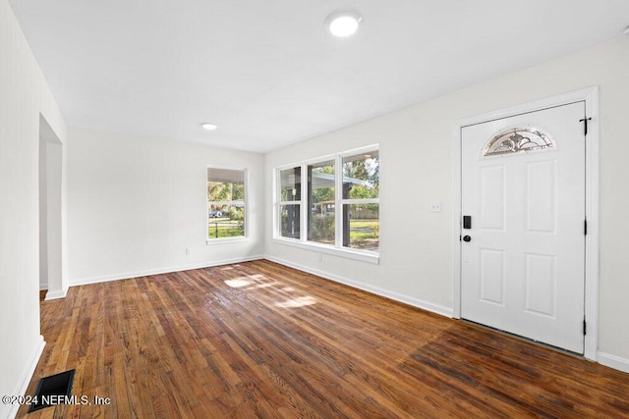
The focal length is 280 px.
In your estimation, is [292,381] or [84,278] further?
[84,278]

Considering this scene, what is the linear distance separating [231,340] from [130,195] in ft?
12.0

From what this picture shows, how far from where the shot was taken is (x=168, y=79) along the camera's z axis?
9.15 ft

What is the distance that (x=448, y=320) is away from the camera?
120 inches

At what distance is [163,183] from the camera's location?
204 inches

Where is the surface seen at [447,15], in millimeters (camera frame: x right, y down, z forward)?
(897, -1311, 1861)

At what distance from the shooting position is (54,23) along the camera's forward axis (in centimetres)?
193

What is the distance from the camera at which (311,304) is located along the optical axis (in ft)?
11.6

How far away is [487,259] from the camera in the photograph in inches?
113

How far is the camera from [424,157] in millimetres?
3389

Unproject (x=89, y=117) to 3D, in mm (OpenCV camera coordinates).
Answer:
(-3147, -1295, 3873)

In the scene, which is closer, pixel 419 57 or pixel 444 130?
pixel 419 57

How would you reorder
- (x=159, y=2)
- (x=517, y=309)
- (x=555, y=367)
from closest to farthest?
(x=159, y=2) → (x=555, y=367) → (x=517, y=309)

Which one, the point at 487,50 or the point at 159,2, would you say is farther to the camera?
the point at 487,50

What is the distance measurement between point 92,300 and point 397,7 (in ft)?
15.6

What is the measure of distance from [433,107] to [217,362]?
3.46 m

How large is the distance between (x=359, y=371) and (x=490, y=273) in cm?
176

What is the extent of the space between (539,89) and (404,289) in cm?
256

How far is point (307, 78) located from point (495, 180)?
7.13ft

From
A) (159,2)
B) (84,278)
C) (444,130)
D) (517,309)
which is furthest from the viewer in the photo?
(84,278)

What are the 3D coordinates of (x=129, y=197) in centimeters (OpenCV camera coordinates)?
(-325, -21, 485)

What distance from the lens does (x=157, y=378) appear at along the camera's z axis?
204 centimetres

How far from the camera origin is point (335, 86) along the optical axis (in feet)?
9.75
